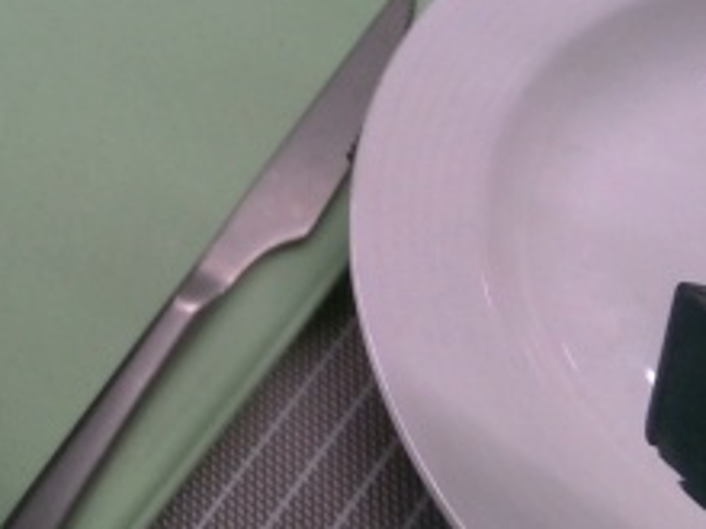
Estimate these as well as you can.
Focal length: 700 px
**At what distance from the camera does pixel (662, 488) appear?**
Close to 160 millimetres.

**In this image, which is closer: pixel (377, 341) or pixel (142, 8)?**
Pixel (377, 341) is the nearer one.

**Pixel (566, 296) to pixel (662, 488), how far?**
approx 46 millimetres

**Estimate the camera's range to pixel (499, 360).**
It's about 152 millimetres away.

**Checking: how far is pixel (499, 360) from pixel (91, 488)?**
100 millimetres

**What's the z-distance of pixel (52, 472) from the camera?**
About 160 millimetres.

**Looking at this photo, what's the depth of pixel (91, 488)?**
162 millimetres.

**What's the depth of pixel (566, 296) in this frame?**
178 millimetres, roughly.

